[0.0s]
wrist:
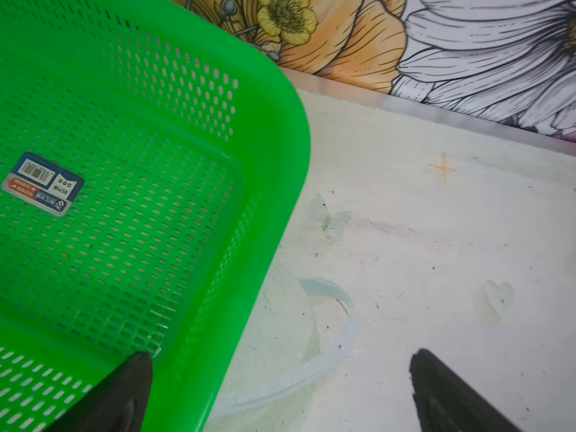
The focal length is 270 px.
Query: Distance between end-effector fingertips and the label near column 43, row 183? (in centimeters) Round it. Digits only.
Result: 26
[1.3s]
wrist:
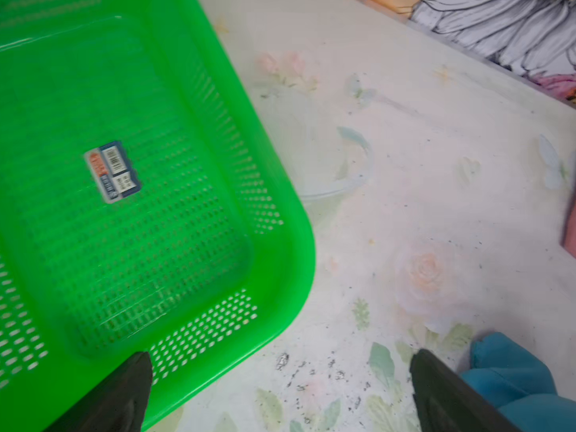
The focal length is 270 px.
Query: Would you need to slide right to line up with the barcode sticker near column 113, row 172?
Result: No.
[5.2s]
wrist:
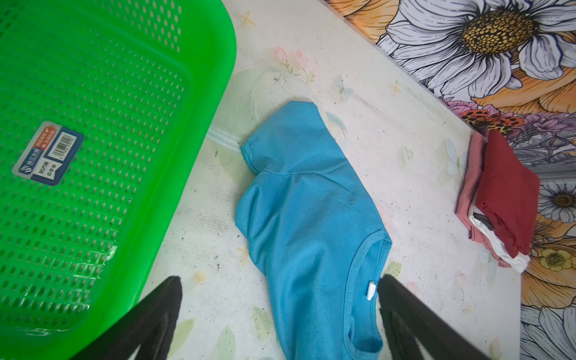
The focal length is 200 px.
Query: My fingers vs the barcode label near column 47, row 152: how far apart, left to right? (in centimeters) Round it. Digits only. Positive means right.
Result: -23
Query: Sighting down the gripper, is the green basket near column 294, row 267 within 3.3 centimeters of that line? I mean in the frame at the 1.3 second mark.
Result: No.
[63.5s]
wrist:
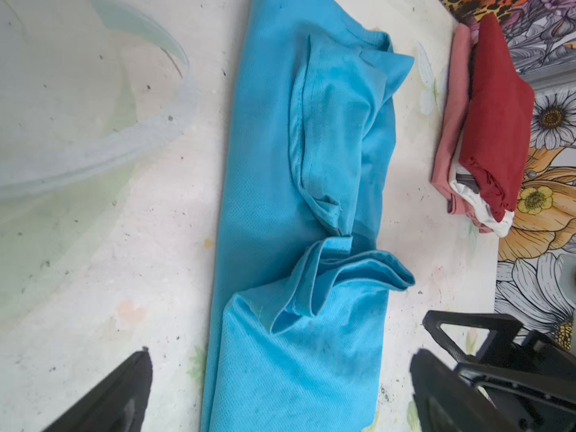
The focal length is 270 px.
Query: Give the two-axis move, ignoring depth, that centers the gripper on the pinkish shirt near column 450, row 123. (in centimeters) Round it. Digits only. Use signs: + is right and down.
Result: (24, -3)
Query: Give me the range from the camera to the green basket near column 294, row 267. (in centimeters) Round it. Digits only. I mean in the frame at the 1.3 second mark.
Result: 22
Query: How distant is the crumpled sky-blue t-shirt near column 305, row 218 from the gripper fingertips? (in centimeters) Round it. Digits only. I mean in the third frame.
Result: 19
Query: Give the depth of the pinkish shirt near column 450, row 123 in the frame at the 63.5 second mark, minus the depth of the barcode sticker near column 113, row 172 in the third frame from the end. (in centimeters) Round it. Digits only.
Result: 10
